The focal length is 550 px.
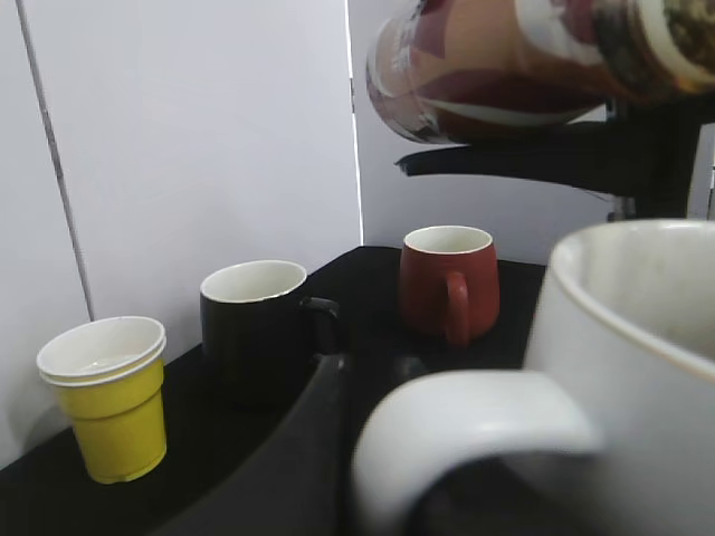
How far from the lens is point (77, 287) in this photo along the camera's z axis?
15.92 inches

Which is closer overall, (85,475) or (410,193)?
(85,475)

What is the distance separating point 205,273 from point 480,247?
257mm

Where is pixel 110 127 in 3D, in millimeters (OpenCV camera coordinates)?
(-187, -92, 418)

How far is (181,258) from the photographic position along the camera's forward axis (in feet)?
1.61

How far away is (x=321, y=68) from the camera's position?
669 millimetres

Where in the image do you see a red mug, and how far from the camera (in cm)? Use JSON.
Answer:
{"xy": [449, 280], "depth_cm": 47.2}

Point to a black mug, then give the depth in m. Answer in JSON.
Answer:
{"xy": [258, 329], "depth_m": 0.398}

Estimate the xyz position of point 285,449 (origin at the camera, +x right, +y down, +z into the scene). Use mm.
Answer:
(-10, 28, 77)

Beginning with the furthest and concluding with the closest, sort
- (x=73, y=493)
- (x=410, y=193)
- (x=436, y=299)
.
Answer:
(x=410, y=193)
(x=436, y=299)
(x=73, y=493)

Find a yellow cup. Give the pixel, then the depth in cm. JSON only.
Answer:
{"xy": [106, 396], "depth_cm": 32.4}

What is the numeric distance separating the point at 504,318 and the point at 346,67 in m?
0.39

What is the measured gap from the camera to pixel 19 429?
0.37m

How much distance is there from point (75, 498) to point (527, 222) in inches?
21.53

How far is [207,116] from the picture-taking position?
0.51 meters

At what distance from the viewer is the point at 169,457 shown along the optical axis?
0.37 metres

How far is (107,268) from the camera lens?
42.6 cm

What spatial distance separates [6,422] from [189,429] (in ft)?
0.38

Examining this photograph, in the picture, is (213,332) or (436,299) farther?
(436,299)

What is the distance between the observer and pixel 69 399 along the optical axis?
32.2 centimetres

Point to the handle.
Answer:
[469, 442]
